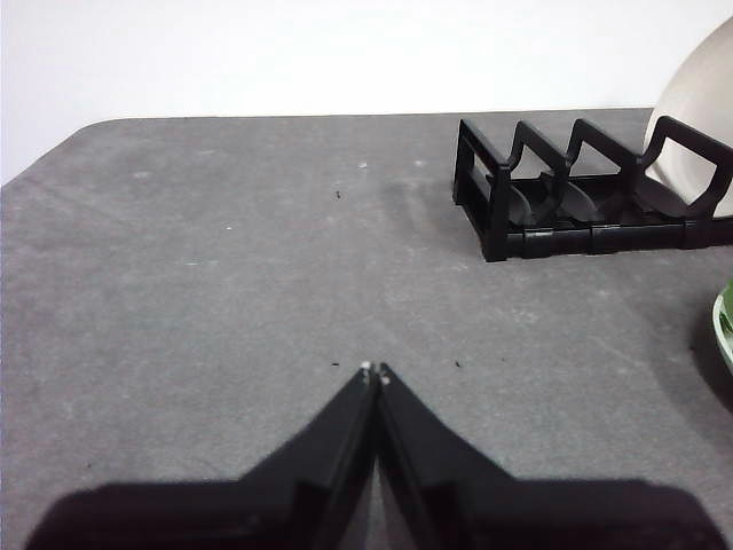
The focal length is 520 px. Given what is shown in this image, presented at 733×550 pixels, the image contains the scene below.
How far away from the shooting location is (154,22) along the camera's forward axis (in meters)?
0.67

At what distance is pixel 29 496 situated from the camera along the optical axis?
0.24m

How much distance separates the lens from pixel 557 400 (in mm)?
289

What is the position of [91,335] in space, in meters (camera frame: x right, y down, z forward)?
(-0.182, 0.038, 0.336)

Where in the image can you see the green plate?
[724, 327]

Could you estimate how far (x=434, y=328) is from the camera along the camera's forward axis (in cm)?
34.3

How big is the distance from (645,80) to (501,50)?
0.23 meters

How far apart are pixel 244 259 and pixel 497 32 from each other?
523 millimetres

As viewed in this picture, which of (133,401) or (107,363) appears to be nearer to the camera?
(133,401)

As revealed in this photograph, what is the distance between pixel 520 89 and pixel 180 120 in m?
0.49

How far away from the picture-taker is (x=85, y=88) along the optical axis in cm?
70.5

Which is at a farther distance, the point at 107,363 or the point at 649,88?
the point at 649,88

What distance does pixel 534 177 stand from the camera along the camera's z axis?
54.4 cm

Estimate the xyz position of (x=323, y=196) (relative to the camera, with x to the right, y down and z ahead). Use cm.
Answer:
(-5.1, -7.9, 51.8)

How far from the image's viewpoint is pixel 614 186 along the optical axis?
1.675 feet

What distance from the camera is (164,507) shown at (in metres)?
0.05

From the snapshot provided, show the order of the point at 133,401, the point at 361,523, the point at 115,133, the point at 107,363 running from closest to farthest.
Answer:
1. the point at 361,523
2. the point at 133,401
3. the point at 107,363
4. the point at 115,133

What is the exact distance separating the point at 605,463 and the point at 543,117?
2.000ft
